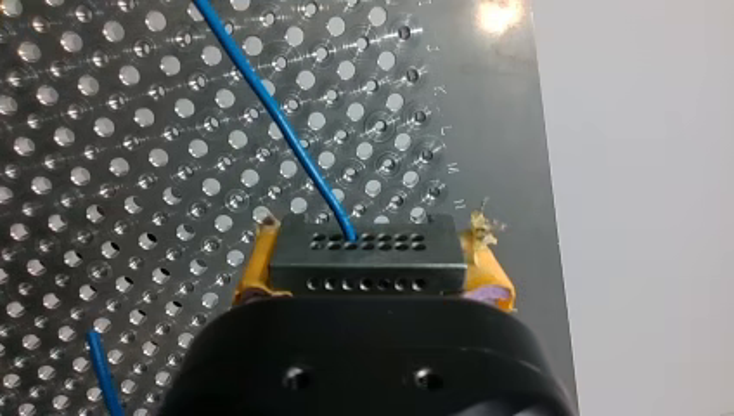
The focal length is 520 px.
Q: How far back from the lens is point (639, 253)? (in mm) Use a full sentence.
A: The distance between the lens and point (639, 253) is 298 mm.
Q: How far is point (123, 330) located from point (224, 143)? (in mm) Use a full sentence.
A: The actual distance between point (123, 330) and point (224, 143) is close to 119 mm.
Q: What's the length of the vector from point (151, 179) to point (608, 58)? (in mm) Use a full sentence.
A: A string stretched from point (151, 179) to point (608, 58) would measure 237 mm.
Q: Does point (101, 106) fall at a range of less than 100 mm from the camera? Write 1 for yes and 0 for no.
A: 0
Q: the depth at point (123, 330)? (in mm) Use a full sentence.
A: Along the camera's viewing axis, point (123, 330) is 284 mm out.
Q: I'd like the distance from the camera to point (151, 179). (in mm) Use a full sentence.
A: The camera sees point (151, 179) at a depth of 260 mm.
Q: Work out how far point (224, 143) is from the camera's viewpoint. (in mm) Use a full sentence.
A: Judging by eye, point (224, 143) is 257 mm from the camera.
